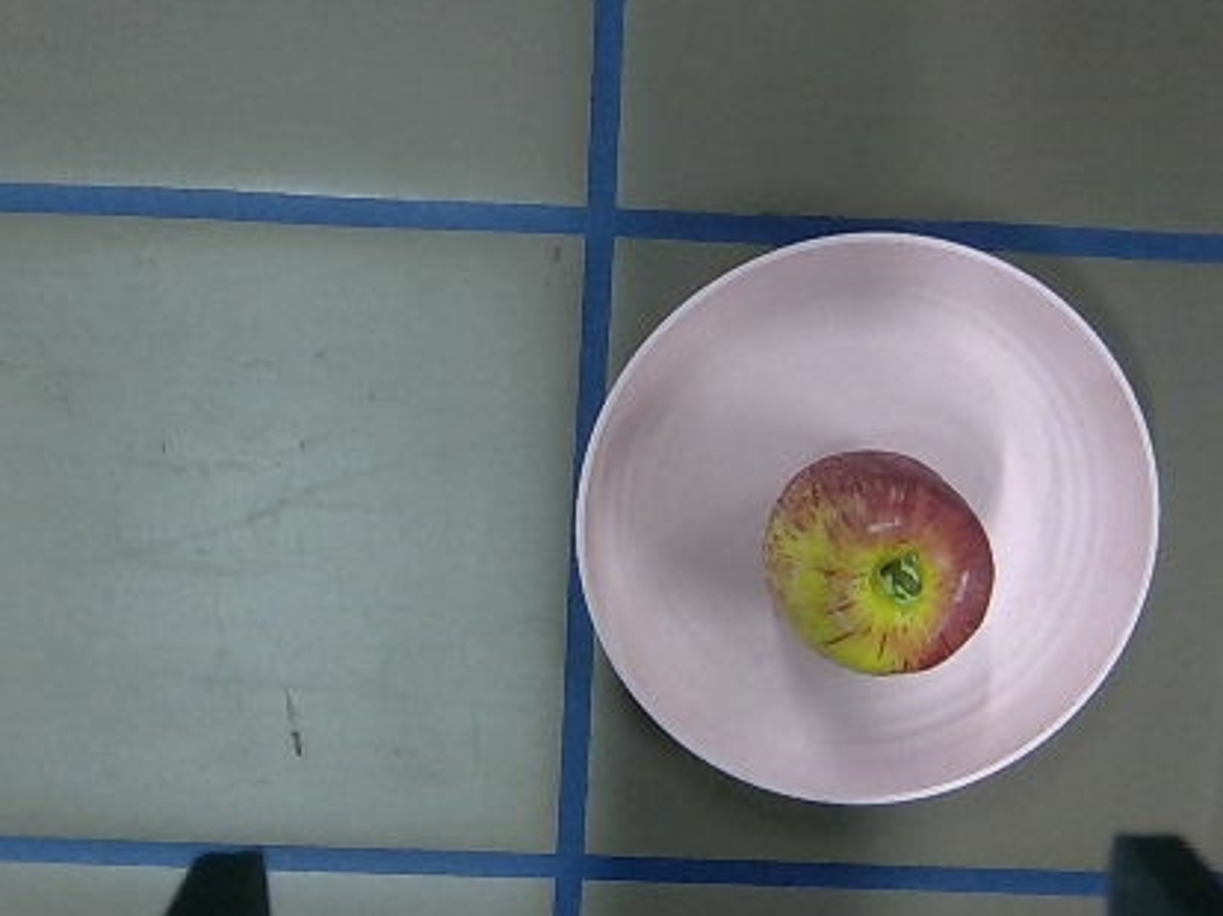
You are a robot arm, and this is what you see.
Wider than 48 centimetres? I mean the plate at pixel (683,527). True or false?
False.

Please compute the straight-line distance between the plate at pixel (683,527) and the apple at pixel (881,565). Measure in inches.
3.5 inches

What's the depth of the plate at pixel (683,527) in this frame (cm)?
About 48.9 centimetres from the camera.

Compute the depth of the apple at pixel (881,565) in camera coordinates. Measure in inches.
Roughly 16.5 inches from the viewpoint.

